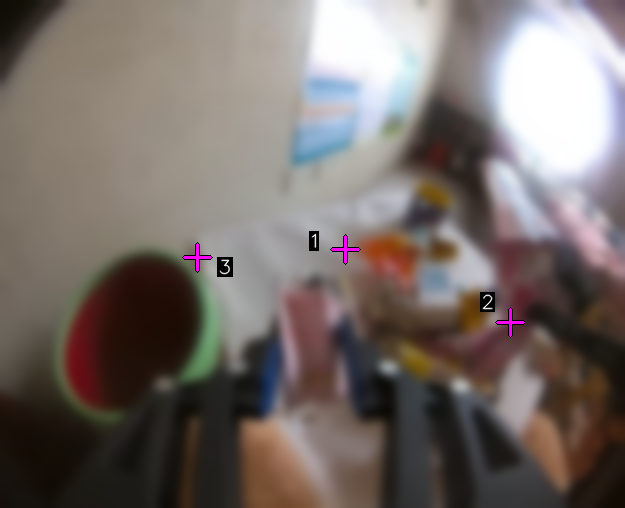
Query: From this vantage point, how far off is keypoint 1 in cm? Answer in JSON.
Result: {"value_cm": 39}
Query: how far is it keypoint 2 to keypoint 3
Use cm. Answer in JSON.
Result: {"value_cm": 38}
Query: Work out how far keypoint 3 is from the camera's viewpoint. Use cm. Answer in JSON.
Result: {"value_cm": 32}
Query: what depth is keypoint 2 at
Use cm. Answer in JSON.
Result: {"value_cm": 14}
